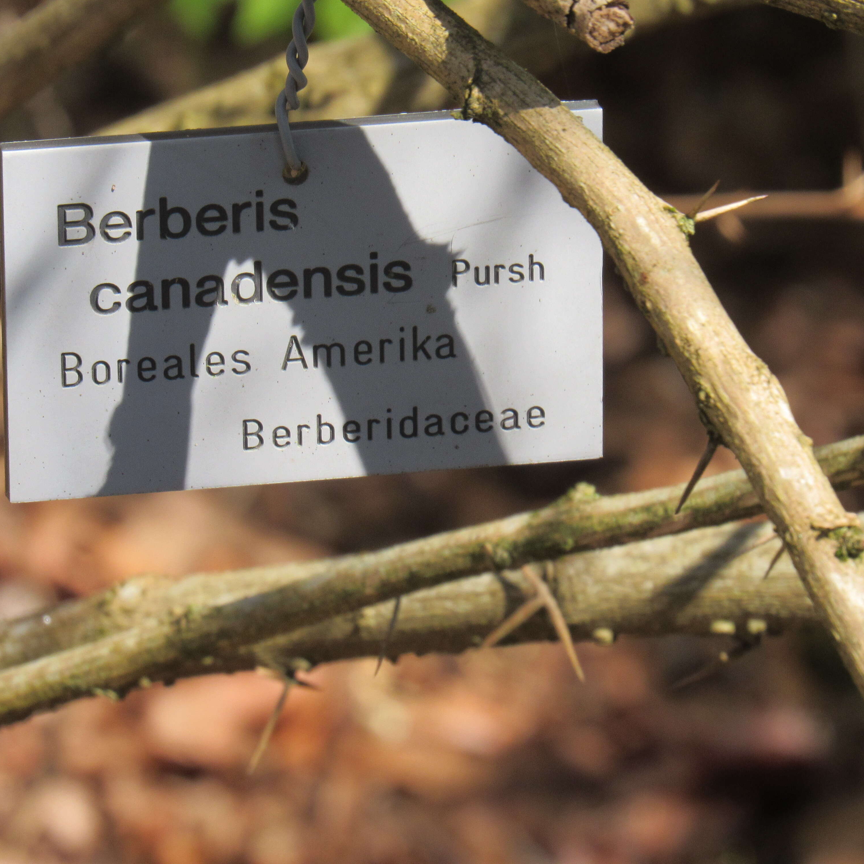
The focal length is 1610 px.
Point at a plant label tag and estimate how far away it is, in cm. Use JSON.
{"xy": [291, 308], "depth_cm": 28.8}
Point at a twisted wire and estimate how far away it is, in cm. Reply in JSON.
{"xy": [297, 77], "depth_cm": 27.5}
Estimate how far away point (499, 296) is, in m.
0.295
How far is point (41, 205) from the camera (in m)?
0.278
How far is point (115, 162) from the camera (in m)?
0.278
